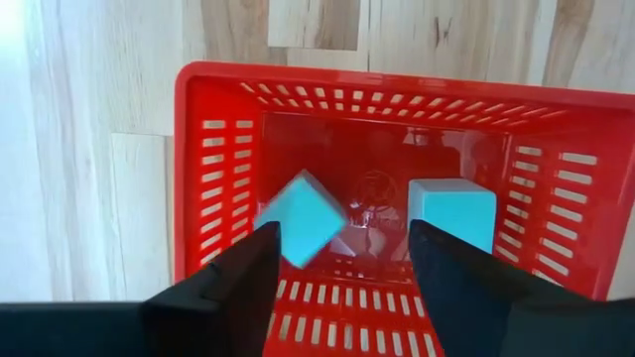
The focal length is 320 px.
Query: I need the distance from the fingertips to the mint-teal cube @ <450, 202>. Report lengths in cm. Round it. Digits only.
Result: 5
